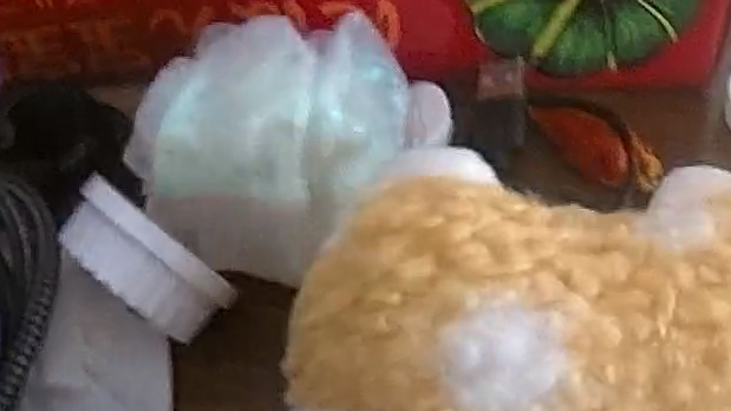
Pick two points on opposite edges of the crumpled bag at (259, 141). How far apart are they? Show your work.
Actual size ~ 5.8 cm
Edge pixels: (180, 235), (365, 17)
Size in the image = sqrt((365 - 180)**2 + (235 - 17)**2) = 286 px
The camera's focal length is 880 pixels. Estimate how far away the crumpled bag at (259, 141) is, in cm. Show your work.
Depth = focal length * actual size / size in the image = 880 * 5.8 / 286 = 17.8 cm
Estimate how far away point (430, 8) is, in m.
0.206
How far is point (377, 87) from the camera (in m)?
0.170
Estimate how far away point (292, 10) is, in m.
0.208
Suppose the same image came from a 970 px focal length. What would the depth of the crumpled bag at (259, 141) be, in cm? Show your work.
Depth = focal length * actual size / size in the image = 970 * 5.8 / 286 = 19.7 cm
